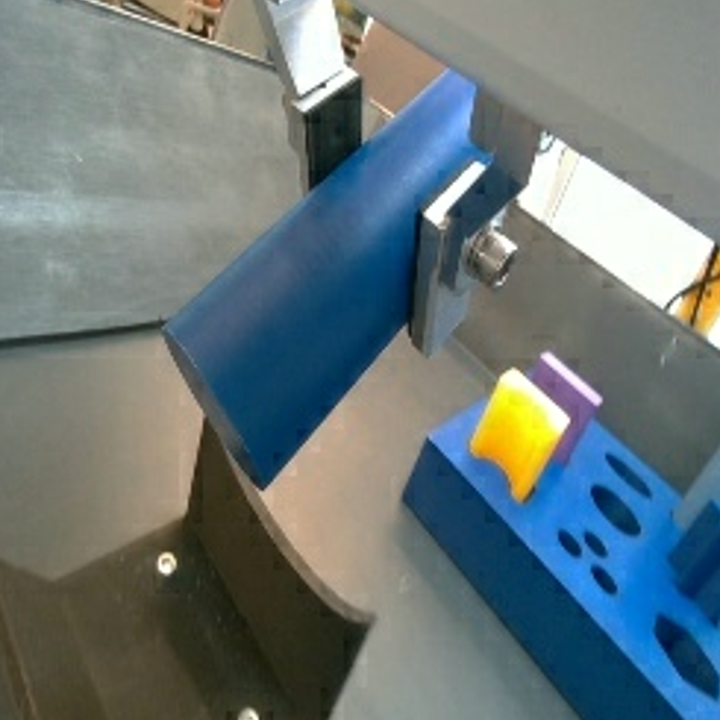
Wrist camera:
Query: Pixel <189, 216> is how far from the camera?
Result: approximately 41.5 cm
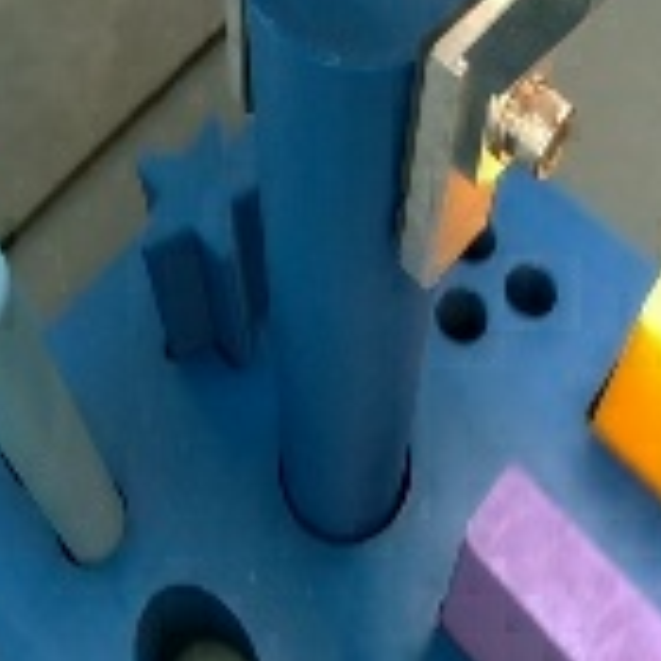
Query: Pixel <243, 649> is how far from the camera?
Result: approximately 25.5 cm
